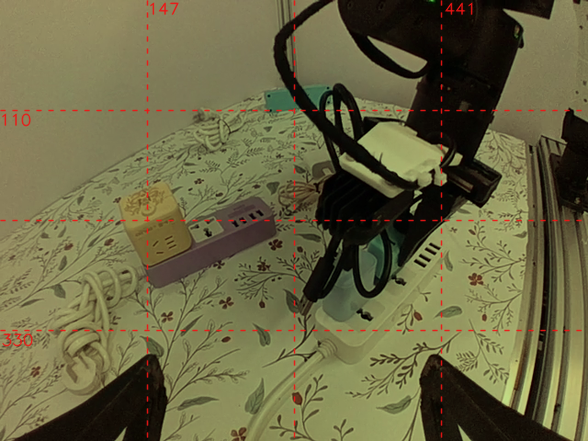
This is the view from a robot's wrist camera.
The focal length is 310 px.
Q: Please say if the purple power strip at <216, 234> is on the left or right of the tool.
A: left
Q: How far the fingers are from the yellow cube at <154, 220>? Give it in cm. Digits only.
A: 22.1
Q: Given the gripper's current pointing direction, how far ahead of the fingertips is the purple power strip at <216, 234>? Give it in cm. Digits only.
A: 23.1
